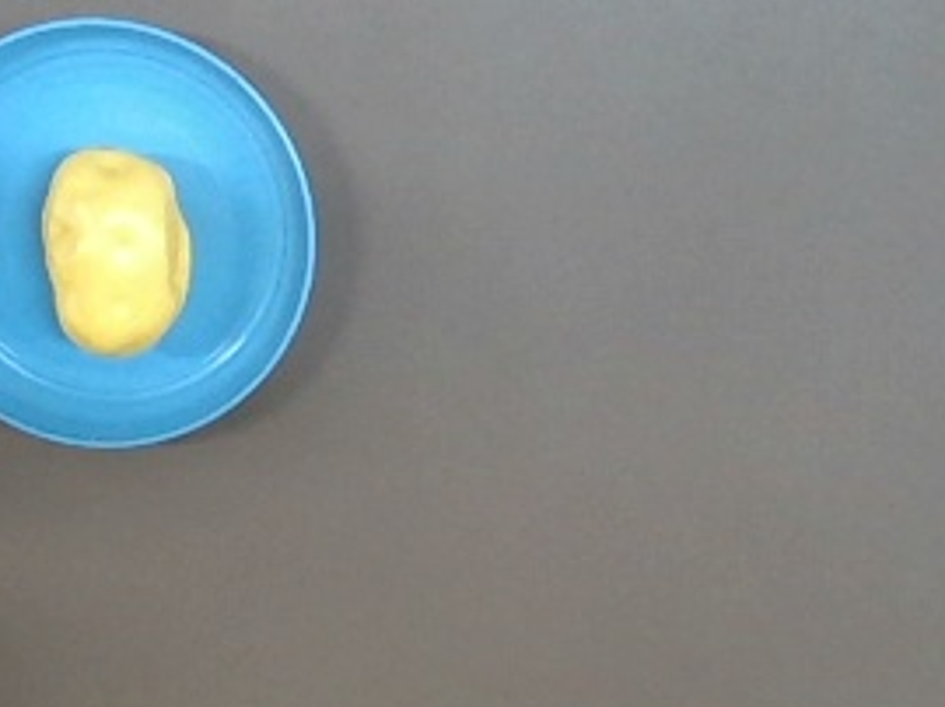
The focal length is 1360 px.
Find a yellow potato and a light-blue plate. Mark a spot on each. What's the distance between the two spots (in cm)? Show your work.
Yellow potato: at (113, 236), depth ≈ 58.4 cm
Light-blue plate: at (61, 89), depth ≈ 61.9 cm
Difference in the image plane ≈ 7.6 cm
Depth difference = 61.9 - 58.4 = 3.5 cm
Total distance = √(difference in the image plane² + depth difference²) = √(7.6² + 3.5²) = 8.4 cm
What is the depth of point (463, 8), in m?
0.610
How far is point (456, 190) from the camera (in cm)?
62.8
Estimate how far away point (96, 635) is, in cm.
68.3
